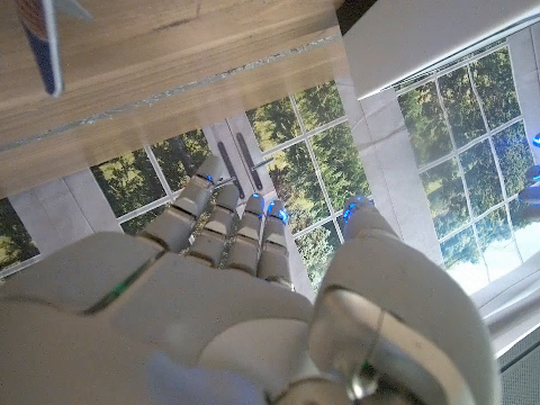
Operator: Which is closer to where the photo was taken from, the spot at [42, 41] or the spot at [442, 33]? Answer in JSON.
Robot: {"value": "spot at [42, 41]"}
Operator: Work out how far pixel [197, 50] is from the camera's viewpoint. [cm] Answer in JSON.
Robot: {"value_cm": 21.9}
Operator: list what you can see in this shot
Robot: A robot hand with blue lights on its fingers, a wood-look surface, a printed-looking scene of white-framed window panes with trees, and part of a blue and white object at the top left.
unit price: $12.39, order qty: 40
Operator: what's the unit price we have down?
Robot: The unit price is $12.39.
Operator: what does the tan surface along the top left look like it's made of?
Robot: wood or wood laminate
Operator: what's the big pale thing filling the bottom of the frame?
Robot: It's a robot hand, seen from the wrist with its fingers pointing away.
